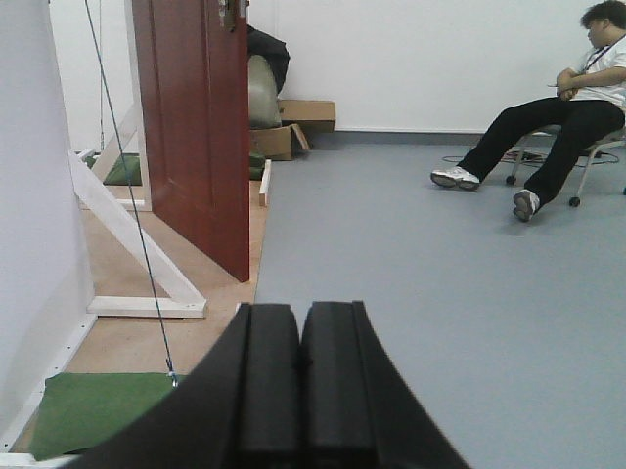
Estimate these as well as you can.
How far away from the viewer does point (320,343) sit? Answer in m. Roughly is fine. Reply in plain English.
Around 0.1m.
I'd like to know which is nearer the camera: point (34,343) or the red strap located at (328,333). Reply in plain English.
I can't spot any red strap.
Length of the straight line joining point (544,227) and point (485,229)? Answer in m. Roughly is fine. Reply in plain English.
I get 0.3m.
